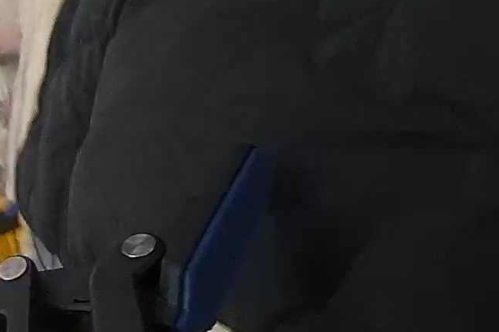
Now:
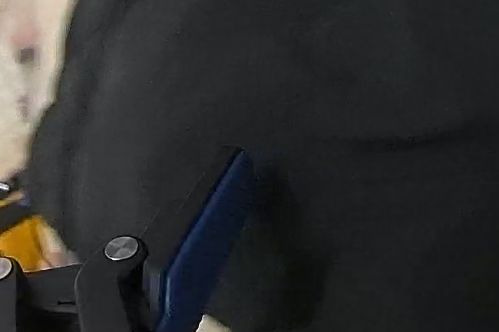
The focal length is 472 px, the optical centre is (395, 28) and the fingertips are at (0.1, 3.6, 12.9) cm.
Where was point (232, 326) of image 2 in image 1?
[236, 323]
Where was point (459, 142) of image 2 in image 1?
[457, 152]
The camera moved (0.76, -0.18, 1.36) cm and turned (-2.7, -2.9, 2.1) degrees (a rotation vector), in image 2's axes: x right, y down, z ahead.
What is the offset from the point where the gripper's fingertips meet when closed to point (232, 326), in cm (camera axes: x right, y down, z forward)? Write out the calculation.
In image 1: (236, 323)
Lens distortion: too large to triangulate
Estimated depth ≈ 11.4 cm
Right of the camera ≈ -4.9 cm
Down from the camera ≈ 8.9 cm
From the fingertips = (right, down, depth) - fingertips = (-4.9, 8.9, 11.4) - (0.1, 3.6, 12.9) = (-5.0, 5.3, -1.5) cm
Is that point where the fingertips would close? no
